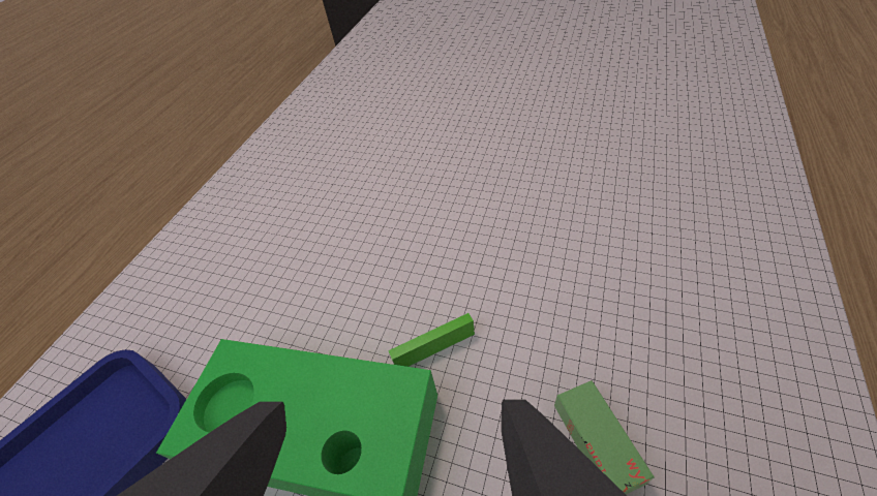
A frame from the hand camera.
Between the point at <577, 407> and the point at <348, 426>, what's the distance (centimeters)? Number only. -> 14.8
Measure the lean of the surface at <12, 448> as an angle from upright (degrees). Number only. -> 2
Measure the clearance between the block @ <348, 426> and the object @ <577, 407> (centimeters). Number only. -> 8.3
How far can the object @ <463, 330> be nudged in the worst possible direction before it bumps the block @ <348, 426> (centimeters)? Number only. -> 1.3
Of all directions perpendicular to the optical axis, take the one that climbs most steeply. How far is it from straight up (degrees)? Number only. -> 50
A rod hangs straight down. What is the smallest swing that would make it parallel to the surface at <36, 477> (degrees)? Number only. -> 90
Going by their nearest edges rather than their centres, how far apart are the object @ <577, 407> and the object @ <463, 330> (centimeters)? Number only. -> 8.0
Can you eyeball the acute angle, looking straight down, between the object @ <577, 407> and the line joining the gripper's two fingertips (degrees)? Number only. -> 70
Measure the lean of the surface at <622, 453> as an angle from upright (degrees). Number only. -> 90
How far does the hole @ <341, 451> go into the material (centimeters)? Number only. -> 3.7
